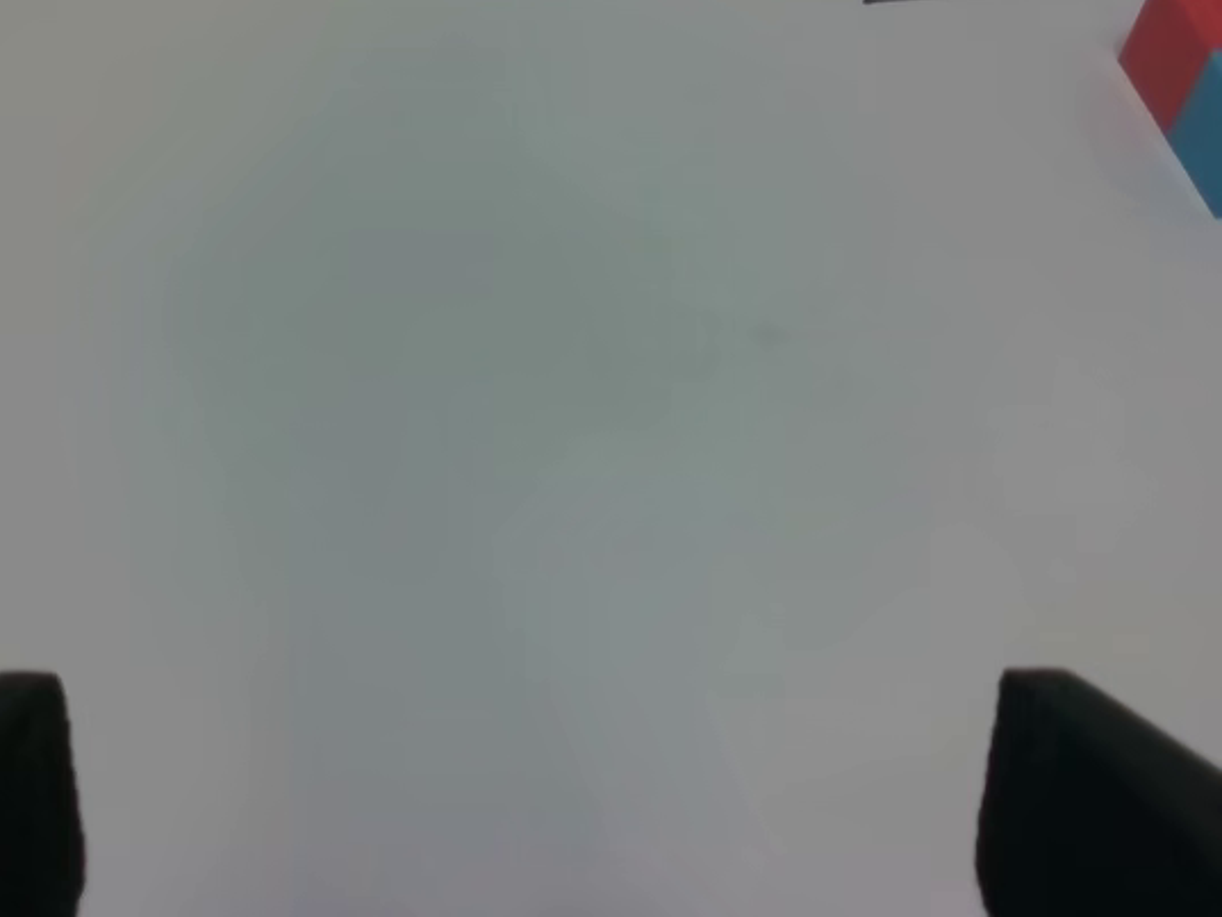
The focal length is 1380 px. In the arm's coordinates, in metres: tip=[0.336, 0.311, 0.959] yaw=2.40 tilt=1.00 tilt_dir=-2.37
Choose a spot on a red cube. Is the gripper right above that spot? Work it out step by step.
Red cube: pixel (1177, 32)
Spot straight below the gripper: below the picture
Error right in the picture ≈ 0.237 m
Error up in the picture ≈ 0.308 m
Picture right, in the arm's axes = (cos(yaw), sin(yaw)) = (cos(2.40), sin(2.40)) = (-0.737, 0.675)
Picture up, in the arm's axes = (-sin(yaw), cos(yaw)) = (-0.675, -0.737)
Move = error right · picture right + error up · picture up = 0.237 · (-0.737, 0.675) + 0.308 · (-0.675, -0.737) = (-0.383, -0.067) m
Target = tip + move = (0.336, 0.311) + (-0.383, -0.067) = (-0.047, 0.244) m
Distance to move = √((-0.383)² + (-0.067)²) = 0.389 m
Lined up (within 0.02 m)? 0.389 ≥ 0.02, so no
